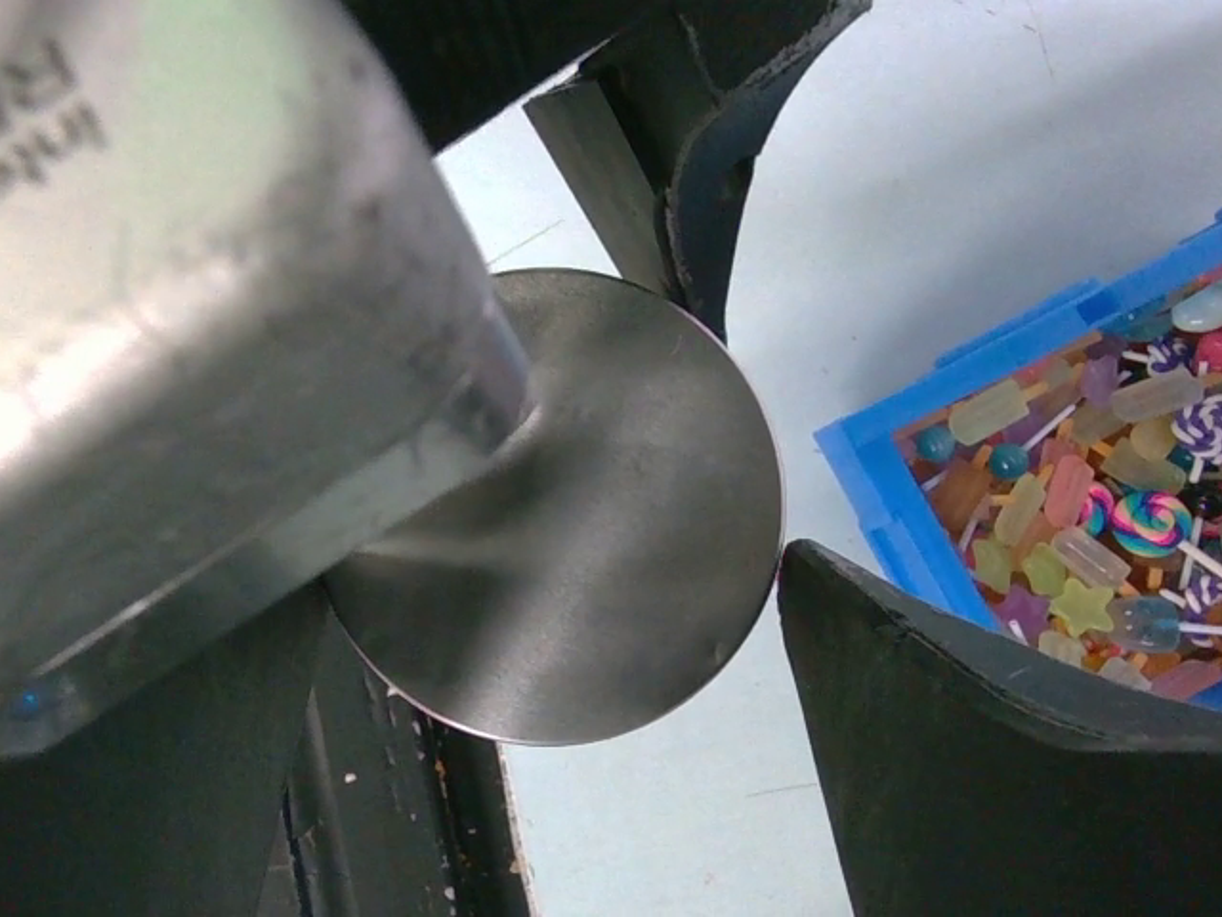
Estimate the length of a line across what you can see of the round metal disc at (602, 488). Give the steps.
Physical size ≈ 7.9 cm
Edge pixels: (465, 729), (697, 325)
Size in pixels = √((697 − 465)² + (729 − 325)²) = 466 px
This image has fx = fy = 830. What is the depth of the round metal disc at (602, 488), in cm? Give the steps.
Distance from the camera = focal length × physical size / size in pixels = 830 × 7.9 / 466 = 14.1 cm
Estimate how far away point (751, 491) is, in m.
0.14
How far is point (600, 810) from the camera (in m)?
0.34
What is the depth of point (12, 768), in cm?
6.7
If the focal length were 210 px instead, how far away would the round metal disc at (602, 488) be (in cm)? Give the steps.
Distance from the camera = focal length × physical size / size in pixels = 210 × 7.9 / 466 = 3.6 cm
